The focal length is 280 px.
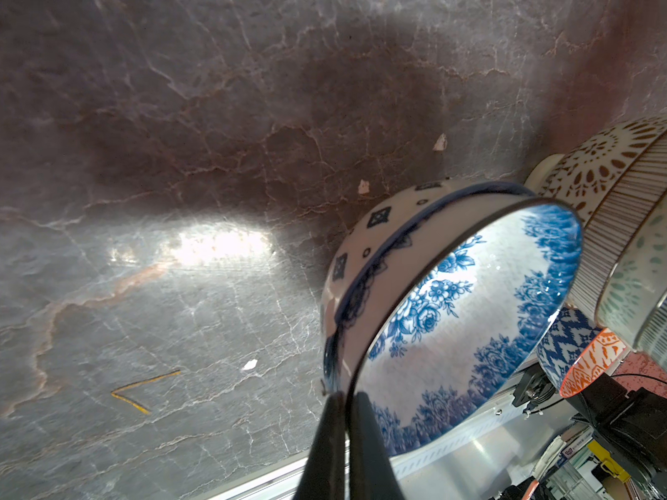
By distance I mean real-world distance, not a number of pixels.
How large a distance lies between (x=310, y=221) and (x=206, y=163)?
5.0 centimetres

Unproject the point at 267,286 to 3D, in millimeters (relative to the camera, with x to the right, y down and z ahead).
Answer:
(-34, 18, 146)

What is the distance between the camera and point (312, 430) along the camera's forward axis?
22.5cm

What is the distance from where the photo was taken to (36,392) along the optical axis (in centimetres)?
12.7

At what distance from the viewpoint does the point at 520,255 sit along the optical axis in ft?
0.422

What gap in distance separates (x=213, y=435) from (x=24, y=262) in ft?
0.446

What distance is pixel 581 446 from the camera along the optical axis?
0.637 m

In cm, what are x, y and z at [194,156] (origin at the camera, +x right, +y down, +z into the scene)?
(-5.2, -3.3, 10.8)

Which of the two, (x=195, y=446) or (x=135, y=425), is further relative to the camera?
(x=195, y=446)

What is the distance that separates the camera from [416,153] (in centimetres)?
14.4

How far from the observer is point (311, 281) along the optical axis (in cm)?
15.5

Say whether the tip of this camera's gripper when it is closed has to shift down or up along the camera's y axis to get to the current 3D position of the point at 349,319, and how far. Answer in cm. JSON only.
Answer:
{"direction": "up", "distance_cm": 3.0}

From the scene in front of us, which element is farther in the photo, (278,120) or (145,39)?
(278,120)

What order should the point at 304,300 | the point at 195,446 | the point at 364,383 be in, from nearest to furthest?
1. the point at 364,383
2. the point at 304,300
3. the point at 195,446

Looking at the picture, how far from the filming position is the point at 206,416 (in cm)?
17.3

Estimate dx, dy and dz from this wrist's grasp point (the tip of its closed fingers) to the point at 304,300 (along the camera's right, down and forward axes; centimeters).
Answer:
(-2.1, -2.3, 6.5)

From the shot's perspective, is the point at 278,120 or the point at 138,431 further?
the point at 138,431

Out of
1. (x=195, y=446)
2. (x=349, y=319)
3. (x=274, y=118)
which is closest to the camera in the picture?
(x=349, y=319)

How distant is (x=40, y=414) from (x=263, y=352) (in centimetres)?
9.7

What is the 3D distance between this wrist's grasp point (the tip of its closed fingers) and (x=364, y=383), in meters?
0.046

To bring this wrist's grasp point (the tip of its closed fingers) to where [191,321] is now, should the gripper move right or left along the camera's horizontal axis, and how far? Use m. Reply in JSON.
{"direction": "left", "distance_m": 0.073}

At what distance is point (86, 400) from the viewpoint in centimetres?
13.8

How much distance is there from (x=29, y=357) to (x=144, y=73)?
0.115 metres

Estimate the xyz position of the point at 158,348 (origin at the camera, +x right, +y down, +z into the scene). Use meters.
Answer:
(-0.083, 0.044, 0.139)

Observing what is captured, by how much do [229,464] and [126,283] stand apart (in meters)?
0.155

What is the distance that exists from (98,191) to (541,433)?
0.796m

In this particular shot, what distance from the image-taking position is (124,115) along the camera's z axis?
0.095 meters
